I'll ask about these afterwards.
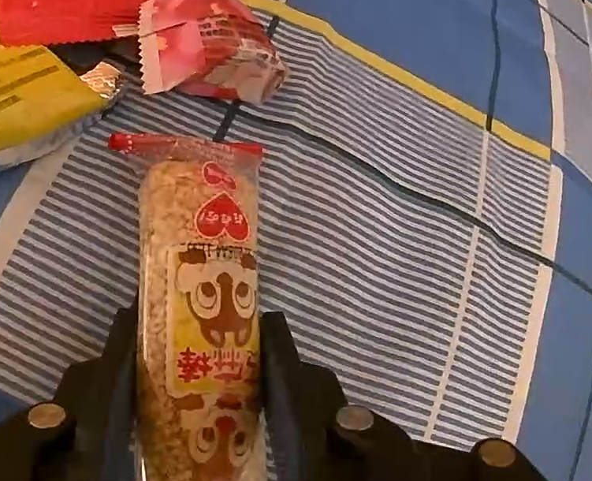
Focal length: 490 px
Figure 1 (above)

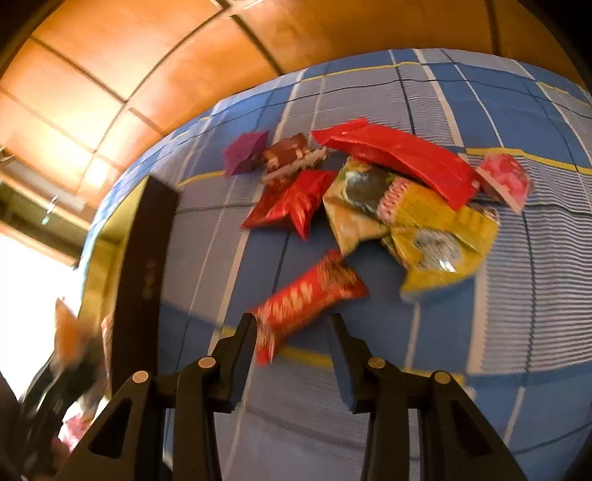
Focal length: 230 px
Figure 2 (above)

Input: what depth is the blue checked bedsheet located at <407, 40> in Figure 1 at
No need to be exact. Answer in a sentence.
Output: From the look of it, the blue checked bedsheet located at <407, 40> in Figure 1 is 18cm from the camera.
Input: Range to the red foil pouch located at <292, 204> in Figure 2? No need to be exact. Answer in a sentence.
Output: The camera's distance to the red foil pouch located at <292, 204> in Figure 2 comes out to 14cm.
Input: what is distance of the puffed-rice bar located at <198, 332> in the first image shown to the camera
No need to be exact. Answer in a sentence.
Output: The camera's distance to the puffed-rice bar located at <198, 332> in the first image shown comes out to 10cm.
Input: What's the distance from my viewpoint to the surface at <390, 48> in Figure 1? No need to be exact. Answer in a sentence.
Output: The surface at <390, 48> in Figure 1 lies at roughly 17cm from the camera.
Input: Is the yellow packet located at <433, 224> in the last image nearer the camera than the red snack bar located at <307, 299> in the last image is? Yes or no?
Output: yes
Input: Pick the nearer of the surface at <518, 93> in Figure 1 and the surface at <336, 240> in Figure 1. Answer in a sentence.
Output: Comparing the surface at <518, 93> in Figure 1 with the surface at <336, 240> in Figure 1, the nearer to the camera is the surface at <336, 240> in Figure 1.
